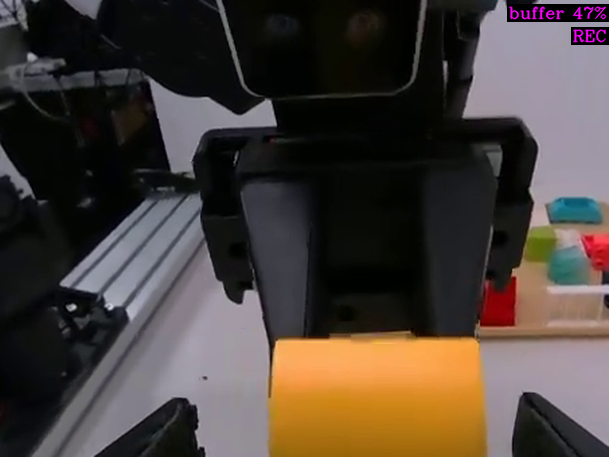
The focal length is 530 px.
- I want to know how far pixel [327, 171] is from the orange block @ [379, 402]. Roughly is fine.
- 8 centimetres
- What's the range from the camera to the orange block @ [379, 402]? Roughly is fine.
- 8 centimetres
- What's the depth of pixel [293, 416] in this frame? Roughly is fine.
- 8 centimetres
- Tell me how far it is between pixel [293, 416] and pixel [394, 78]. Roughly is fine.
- 8 centimetres
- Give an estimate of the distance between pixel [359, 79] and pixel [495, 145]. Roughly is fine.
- 5 centimetres
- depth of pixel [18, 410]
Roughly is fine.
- 42 centimetres
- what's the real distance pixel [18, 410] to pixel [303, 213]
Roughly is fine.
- 39 centimetres
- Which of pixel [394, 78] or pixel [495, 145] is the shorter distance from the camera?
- pixel [394, 78]
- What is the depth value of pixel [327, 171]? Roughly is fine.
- 14 centimetres
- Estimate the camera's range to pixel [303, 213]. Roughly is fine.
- 13 centimetres
